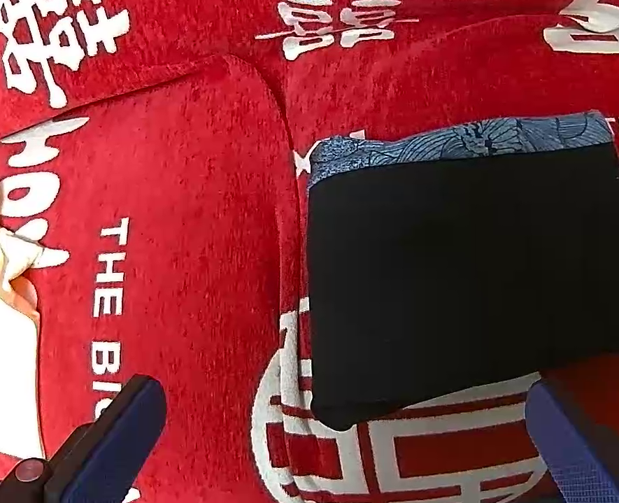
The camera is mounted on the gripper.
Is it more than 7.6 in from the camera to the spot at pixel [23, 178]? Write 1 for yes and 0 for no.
1

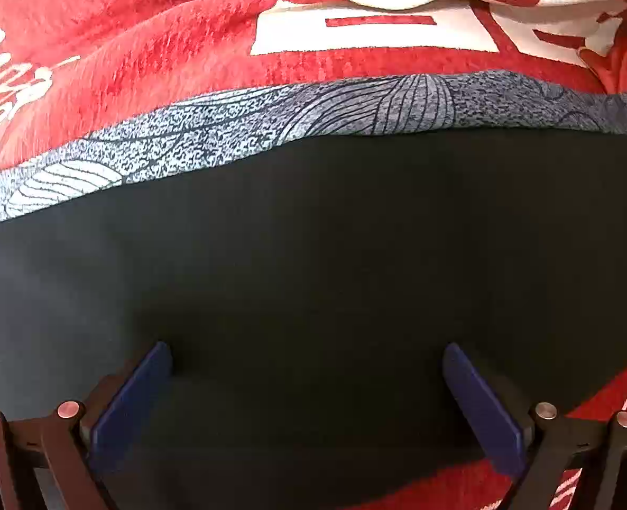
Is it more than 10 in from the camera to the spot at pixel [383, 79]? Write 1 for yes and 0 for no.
0

